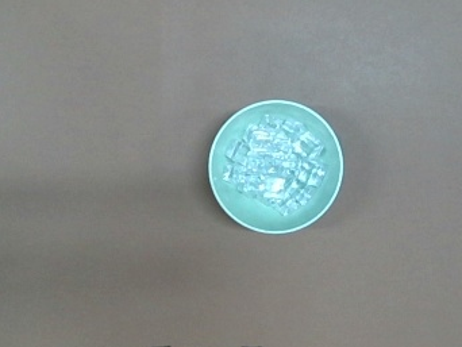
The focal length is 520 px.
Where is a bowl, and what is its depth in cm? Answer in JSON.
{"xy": [226, 201], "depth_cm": 54.8}
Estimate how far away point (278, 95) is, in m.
0.567
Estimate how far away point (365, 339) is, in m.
0.605
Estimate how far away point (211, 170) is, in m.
0.537
